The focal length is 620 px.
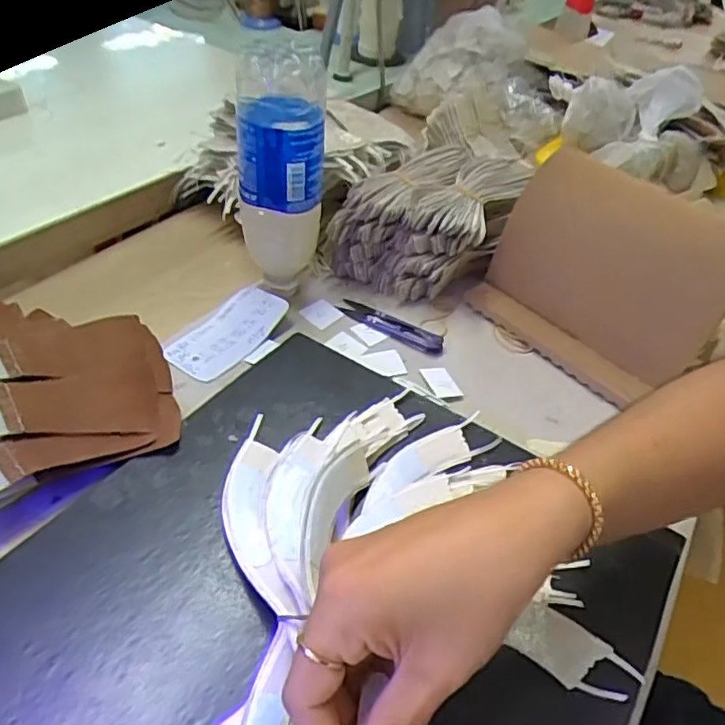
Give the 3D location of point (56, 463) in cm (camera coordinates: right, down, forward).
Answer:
(-18.0, 5.9, 36.1)

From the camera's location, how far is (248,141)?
0.435 meters

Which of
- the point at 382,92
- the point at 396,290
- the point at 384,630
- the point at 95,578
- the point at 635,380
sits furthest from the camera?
the point at 382,92

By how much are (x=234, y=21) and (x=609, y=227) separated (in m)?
0.922

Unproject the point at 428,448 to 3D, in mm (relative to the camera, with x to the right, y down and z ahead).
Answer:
(44, 57, 407)

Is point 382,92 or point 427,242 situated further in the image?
point 382,92

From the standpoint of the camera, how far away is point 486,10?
0.874 meters

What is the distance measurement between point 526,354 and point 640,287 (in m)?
0.103

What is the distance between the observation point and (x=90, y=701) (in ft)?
0.929

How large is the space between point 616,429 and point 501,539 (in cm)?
10.4

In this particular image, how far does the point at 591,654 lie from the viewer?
0.316 metres

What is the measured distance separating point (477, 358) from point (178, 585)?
29.5 centimetres

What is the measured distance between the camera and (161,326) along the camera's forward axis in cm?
50.5

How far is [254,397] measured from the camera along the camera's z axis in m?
0.428

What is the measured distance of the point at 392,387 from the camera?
17.97 inches

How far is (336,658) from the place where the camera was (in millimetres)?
220

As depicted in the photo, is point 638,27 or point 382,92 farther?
point 638,27

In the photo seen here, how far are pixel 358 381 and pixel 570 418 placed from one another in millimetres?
166

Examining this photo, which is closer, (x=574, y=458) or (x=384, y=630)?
(x=384, y=630)

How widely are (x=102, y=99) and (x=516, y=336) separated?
979mm

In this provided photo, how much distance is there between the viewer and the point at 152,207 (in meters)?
0.613

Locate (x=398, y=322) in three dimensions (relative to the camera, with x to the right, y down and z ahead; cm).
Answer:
(3.1, -3.4, 52.8)

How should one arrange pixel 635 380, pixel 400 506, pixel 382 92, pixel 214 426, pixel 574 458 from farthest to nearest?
pixel 382 92 > pixel 635 380 > pixel 214 426 > pixel 400 506 > pixel 574 458
